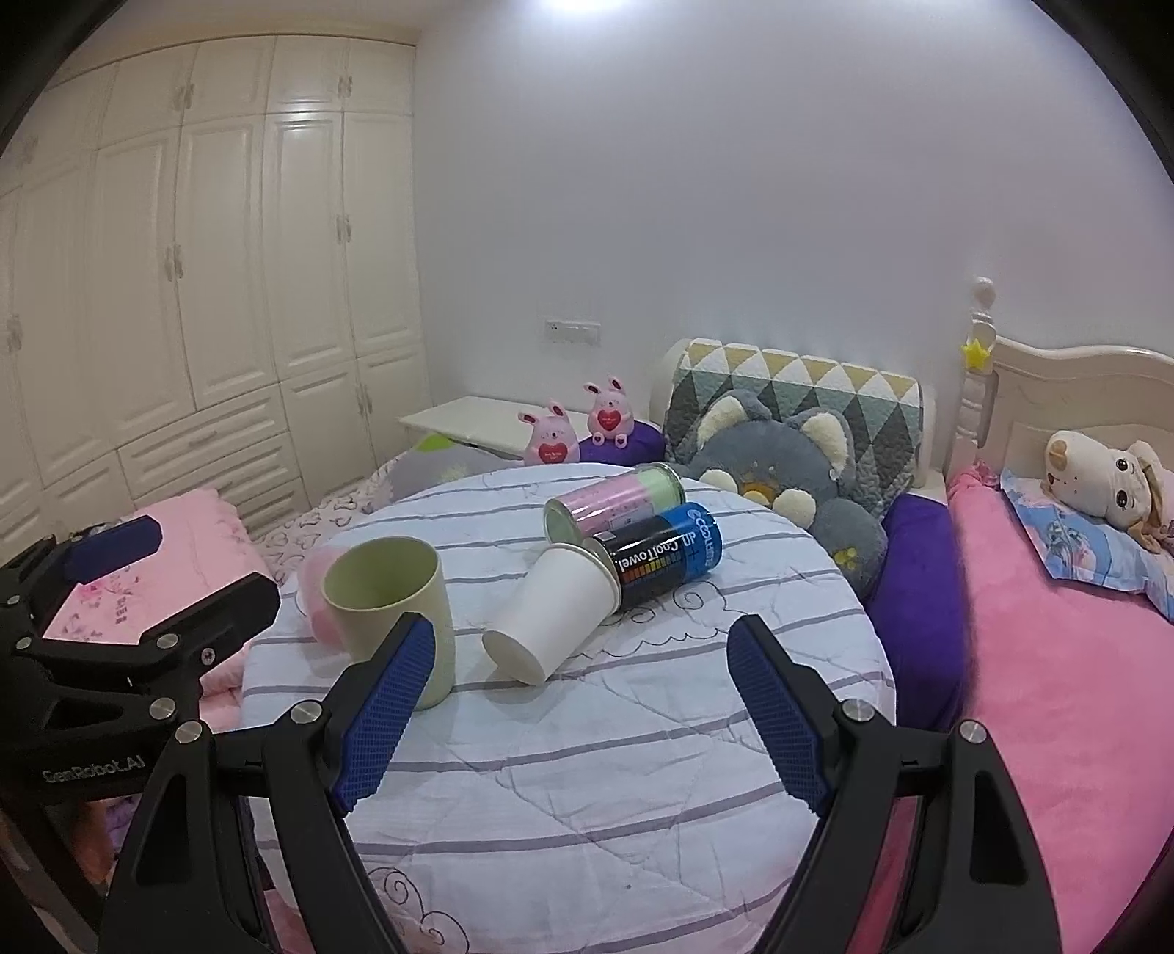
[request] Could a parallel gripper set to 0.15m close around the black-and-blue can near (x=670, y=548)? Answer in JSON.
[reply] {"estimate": true}
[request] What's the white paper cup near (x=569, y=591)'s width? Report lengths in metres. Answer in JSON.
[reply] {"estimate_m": 0.058}
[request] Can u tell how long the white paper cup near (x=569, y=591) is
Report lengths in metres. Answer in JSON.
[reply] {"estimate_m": 0.101}
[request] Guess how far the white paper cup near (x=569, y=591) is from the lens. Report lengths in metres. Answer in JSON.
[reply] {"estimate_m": 0.304}
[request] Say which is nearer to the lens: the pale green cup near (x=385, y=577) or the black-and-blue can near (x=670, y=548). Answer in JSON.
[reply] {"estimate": "pale green cup"}
